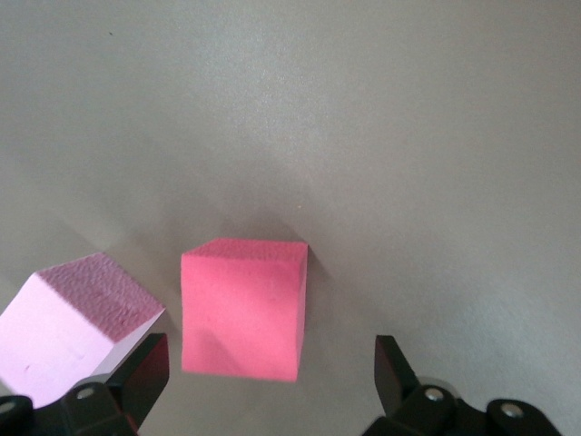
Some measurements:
Tell me which of the spot at pixel (515,379) and the red block located at (241,307) sits nearer to the lens. The red block located at (241,307) is nearer.
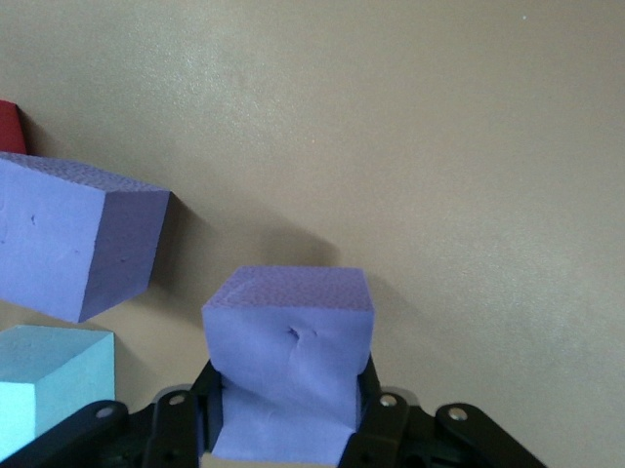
Tell me which of the purple block located at (289,355) and the light blue block located at (47,385) sits nearer to the lens. The purple block is nearer.
